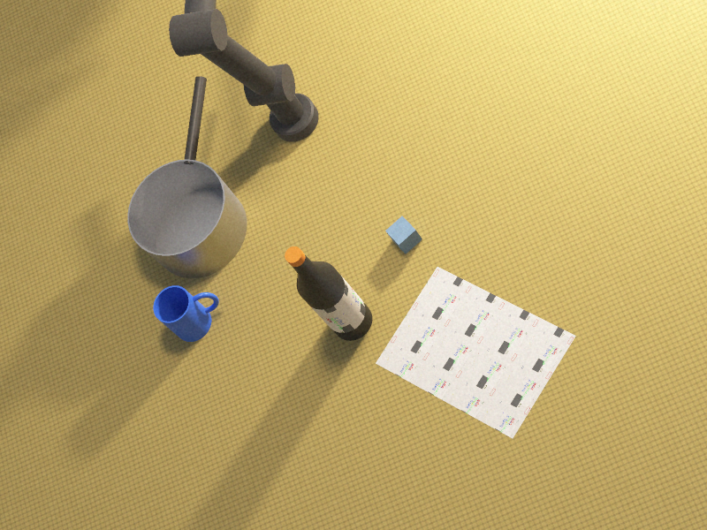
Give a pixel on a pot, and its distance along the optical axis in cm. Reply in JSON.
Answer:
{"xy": [187, 210], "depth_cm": 314.7}

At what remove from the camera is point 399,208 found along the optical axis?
2995mm

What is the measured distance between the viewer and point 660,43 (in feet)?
9.686

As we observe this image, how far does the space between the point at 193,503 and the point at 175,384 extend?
237 mm

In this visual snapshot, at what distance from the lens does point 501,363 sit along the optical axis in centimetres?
280.1

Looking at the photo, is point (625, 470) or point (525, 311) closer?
point (625, 470)

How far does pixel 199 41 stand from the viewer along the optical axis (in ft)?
8.856

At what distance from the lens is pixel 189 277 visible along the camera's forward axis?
121.36 inches

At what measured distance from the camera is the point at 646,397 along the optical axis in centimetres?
268.9

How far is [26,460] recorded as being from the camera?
3.043m

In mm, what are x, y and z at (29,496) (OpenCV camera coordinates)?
(-605, 433, 3009)

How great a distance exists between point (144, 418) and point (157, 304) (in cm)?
21.4

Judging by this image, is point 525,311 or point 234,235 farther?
point 234,235

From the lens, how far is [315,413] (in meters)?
2.881

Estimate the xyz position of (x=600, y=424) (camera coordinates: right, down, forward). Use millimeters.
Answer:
(413, 267, 2697)

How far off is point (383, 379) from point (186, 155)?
589mm

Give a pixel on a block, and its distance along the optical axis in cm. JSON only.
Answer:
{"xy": [404, 235], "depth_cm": 292.0}

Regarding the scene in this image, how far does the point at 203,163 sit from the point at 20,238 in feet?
1.537

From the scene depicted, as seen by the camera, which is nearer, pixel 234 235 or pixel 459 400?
pixel 459 400
